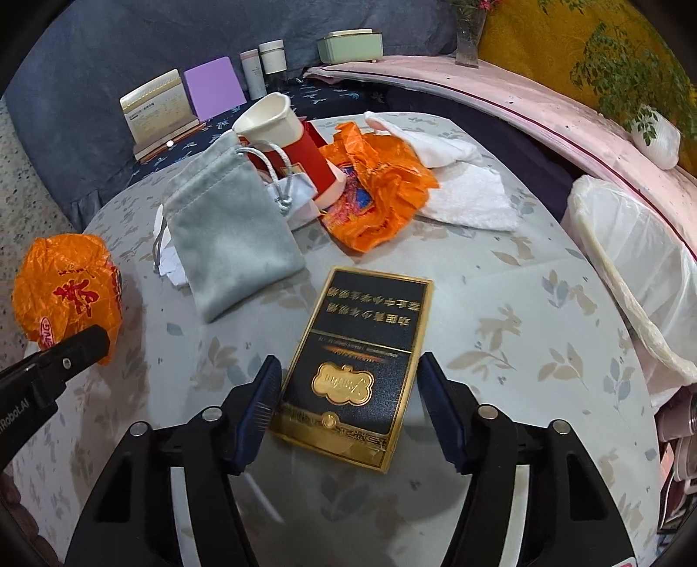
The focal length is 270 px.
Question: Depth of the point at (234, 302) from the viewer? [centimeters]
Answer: 15.0

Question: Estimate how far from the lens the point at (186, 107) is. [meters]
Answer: 0.573

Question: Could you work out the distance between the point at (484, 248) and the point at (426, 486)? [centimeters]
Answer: 14.0

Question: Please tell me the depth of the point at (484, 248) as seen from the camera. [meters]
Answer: 0.157

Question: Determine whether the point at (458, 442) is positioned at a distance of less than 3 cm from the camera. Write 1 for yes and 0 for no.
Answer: 0

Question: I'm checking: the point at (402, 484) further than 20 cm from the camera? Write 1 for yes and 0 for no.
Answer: 0

